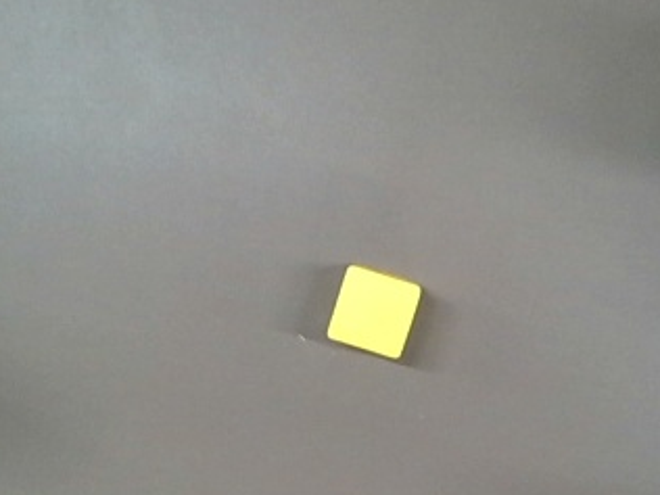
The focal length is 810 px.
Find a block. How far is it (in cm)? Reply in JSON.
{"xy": [376, 301], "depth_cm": 52.2}
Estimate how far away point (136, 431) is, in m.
0.595
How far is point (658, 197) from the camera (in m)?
0.542
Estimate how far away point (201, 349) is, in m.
0.583
